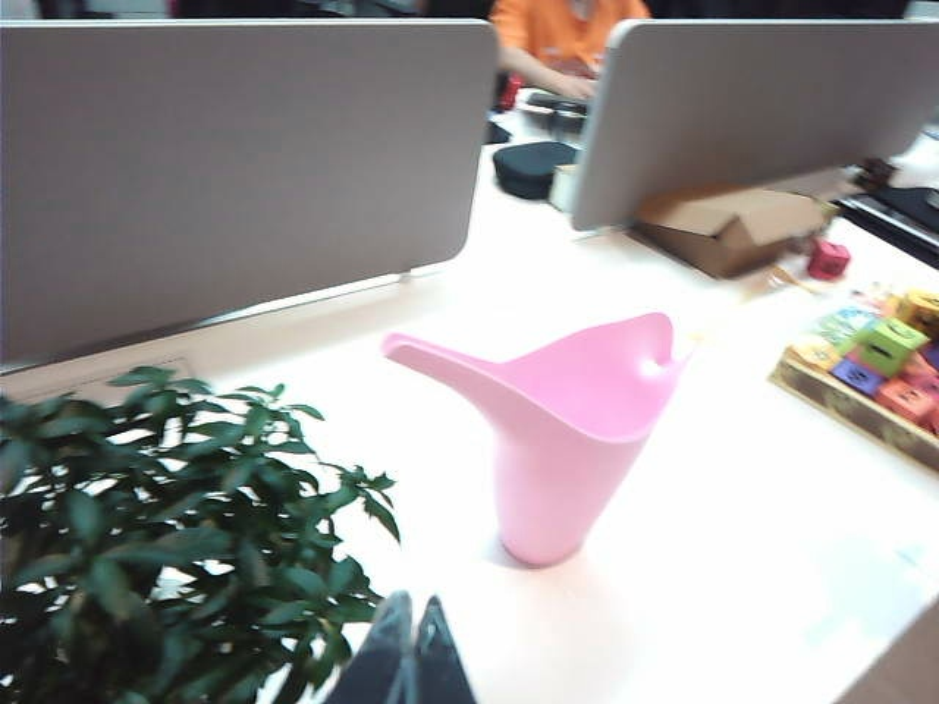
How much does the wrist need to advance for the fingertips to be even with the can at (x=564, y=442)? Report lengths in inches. Looks like 12.4 inches.
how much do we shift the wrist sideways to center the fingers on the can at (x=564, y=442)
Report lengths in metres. About 0.064 metres right.
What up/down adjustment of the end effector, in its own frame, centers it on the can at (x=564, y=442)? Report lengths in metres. It's 0.202 metres down in the gripper's frame.
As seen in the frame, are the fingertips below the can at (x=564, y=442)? Yes.
